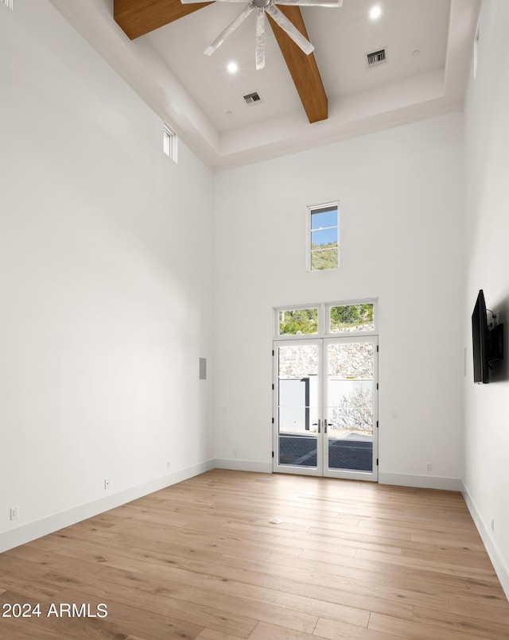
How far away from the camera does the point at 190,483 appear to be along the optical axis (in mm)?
6719

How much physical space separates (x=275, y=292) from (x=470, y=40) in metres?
4.55

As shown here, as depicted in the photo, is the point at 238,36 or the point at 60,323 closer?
the point at 60,323

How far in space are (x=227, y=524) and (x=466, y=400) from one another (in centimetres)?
362

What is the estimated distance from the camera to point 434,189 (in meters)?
6.82

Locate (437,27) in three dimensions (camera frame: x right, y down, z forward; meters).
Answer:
(2.52, -4.04, 5.92)

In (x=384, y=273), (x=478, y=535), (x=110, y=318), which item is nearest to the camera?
(x=478, y=535)

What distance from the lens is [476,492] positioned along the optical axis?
4.86m

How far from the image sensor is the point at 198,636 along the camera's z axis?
2.61 meters

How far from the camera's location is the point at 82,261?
201 inches

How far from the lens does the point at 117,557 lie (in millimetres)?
3793

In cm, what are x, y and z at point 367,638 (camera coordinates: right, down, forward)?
(69, 193, 259)

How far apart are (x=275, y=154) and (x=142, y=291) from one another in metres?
3.83

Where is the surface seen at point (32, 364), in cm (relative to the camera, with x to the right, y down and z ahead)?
(-226, 45, 435)

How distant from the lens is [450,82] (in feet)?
20.6

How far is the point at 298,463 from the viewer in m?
7.43

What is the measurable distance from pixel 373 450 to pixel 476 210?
3886 millimetres

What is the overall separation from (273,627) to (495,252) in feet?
11.4

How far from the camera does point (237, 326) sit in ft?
26.6

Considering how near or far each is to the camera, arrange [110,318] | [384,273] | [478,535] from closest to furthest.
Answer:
[478,535] → [110,318] → [384,273]

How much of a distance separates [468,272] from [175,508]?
497 centimetres

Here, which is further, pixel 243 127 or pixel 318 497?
pixel 243 127

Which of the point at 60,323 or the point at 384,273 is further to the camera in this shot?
the point at 384,273
